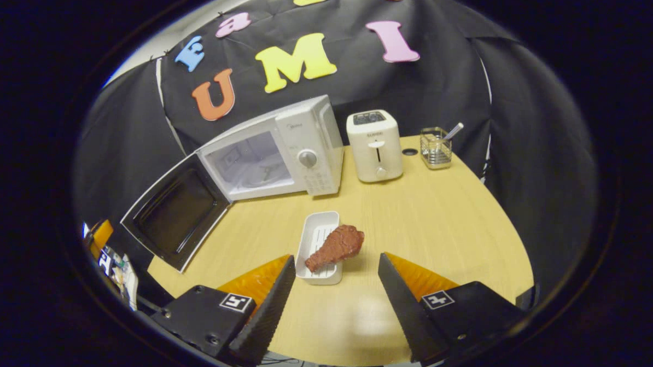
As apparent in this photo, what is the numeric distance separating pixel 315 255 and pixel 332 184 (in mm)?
214

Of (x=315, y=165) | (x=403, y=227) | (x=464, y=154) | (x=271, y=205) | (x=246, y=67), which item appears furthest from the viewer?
(x=464, y=154)

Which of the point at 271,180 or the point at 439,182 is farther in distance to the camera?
the point at 271,180

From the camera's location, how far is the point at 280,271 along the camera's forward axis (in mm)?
109

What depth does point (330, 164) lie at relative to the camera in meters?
0.405

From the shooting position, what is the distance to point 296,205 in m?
0.452

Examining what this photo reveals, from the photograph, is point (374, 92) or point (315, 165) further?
point (374, 92)

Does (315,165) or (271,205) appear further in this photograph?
(271,205)

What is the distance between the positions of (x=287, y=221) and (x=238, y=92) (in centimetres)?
81.8

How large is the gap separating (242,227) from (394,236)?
376mm

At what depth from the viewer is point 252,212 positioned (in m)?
0.472

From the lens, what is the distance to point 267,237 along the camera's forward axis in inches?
14.65

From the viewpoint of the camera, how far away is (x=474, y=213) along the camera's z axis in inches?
10.62

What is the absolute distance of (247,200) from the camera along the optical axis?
0.534 metres

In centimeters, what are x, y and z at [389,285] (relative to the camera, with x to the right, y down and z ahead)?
(4.7, 8.5, 10.2)

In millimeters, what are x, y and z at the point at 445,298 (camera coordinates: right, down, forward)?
(63, 68, 56)

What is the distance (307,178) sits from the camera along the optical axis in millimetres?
408

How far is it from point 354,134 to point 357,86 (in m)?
0.446

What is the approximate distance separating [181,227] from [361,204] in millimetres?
495

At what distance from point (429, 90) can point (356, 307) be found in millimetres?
906

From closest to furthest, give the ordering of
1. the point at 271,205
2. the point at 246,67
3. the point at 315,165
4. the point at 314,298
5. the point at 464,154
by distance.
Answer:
the point at 314,298, the point at 315,165, the point at 271,205, the point at 246,67, the point at 464,154

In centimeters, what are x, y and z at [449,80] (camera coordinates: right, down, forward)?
(57.6, -56.0, 52.5)

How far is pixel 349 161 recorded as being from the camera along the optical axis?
60.7 centimetres
